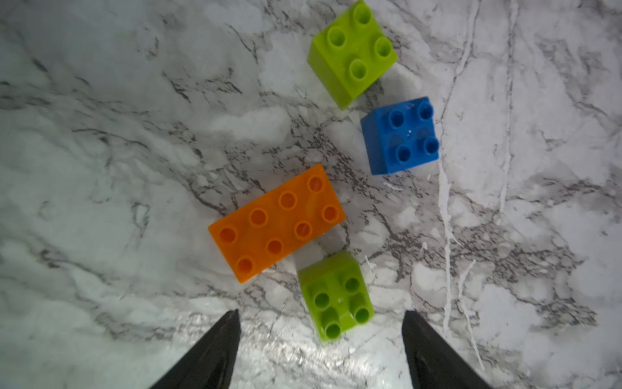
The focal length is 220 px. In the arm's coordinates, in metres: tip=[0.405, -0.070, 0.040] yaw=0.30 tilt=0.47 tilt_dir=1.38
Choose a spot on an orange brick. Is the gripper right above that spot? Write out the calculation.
Orange brick: pixel (275, 222)
Where the gripper would land: (313, 309)
Gap right in the picture ≈ -0.017 m
Gap up in the picture ≈ 0.038 m
Picture right, in the arm's axes = (cos(yaw), sin(yaw)) = (cos(0.30), sin(0.30)) = (0.955, 0.296)
Picture up, in the arm's axes = (-sin(yaw), cos(yaw)) = (-0.296, 0.955)
Move = gap right × picture right + gap up × picture up = -0.017 × (0.955, 0.296) + 0.038 × (-0.296, 0.955) = (-0.027, 0.031) m
Goal = tip + move = (0.405, -0.070) + (-0.027, 0.031) = (0.378, -0.039) m
Length of the move = √((-0.027)² + 0.031²) = 0.041 m
Lined up (within 0.02 m)? 0.041 ≥ 0.02, so no
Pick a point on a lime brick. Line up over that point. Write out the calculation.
Lime brick: pixel (336, 296)
Where the gripper would land: (313, 309)
Gap right in the picture ≈ 0.012 m
Gap up in the picture ≈ 0.004 m
Picture right, in the arm's axes = (cos(yaw), sin(yaw)) = (cos(0.30), sin(0.30)) = (0.955, 0.296)
Picture up, in the arm's axes = (-sin(yaw), cos(yaw)) = (-0.296, 0.955)
Move = gap right × picture right + gap up × picture up = 0.012 × (0.955, 0.296) + 0.004 × (-0.296, 0.955) = (0.010, 0.007) m
Goal = tip + move = (0.405, -0.070) + (0.010, 0.007) = (0.415, -0.063) m
Length of the move = √(0.010² + 0.007²) = 0.012 m
Already lined up (within 0.02 m)? 0.012 < 0.02, so yes
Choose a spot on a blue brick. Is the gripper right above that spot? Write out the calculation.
Blue brick: pixel (400, 135)
Where the gripper would land: (313, 309)
Gap right in the picture ≈ 0.045 m
Gap up in the picture ≈ 0.079 m
Picture right, in the arm's axes = (cos(yaw), sin(yaw)) = (cos(0.30), sin(0.30)) = (0.955, 0.296)
Picture up, in the arm's axes = (-sin(yaw), cos(yaw)) = (-0.296, 0.955)
Move = gap right × picture right + gap up × picture up = 0.045 × (0.955, 0.296) + 0.079 × (-0.296, 0.955) = (0.020, 0.089) m
Goal = tip + move = (0.405, -0.070) + (0.020, 0.089) = (0.425, 0.019) m
Length of the move = √(0.020² + 0.089²) = 0.091 m
Lined up (within 0.02 m)? 0.091 ≥ 0.02, so no
